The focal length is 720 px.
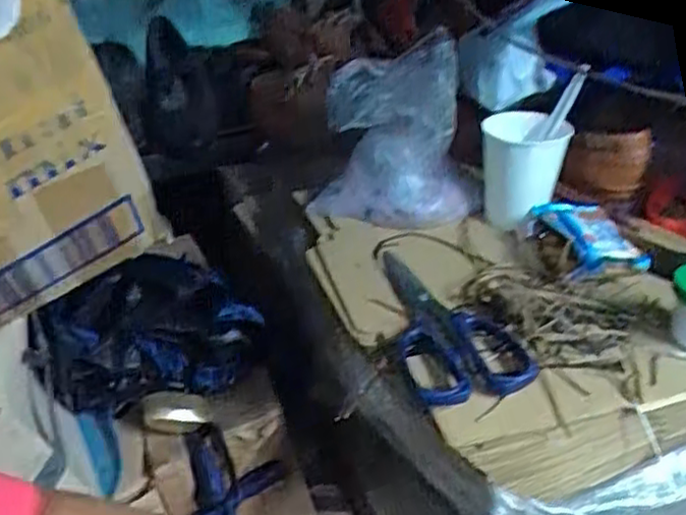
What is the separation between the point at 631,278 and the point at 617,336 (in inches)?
2.66

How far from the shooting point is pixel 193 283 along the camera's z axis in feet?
1.814

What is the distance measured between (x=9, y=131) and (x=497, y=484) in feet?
1.105

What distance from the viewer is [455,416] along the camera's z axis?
0.432 m

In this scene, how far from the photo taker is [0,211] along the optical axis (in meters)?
0.418

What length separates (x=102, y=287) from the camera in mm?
533

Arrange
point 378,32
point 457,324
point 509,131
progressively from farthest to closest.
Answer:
point 378,32
point 509,131
point 457,324

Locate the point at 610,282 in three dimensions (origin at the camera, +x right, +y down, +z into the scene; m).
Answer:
(0.201, 0.019, 0.539)

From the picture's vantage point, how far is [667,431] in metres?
0.452

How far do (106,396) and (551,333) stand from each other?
0.353 meters

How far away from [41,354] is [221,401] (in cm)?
15.0

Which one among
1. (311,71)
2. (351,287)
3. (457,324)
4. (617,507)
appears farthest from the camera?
(311,71)

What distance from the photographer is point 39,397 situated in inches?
21.31

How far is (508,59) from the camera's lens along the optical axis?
0.662 metres

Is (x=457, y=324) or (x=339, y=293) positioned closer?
(x=457, y=324)

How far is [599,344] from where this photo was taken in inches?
19.05

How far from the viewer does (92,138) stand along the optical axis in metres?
0.425

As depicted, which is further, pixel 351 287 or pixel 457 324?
pixel 351 287

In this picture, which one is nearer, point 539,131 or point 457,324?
point 457,324

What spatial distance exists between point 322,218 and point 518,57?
237 mm

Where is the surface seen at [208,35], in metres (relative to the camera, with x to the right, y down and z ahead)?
(-0.208, -0.343, 1.107)

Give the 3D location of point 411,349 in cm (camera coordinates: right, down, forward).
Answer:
(4.6, 6.2, 48.1)

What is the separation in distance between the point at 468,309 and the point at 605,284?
0.111m
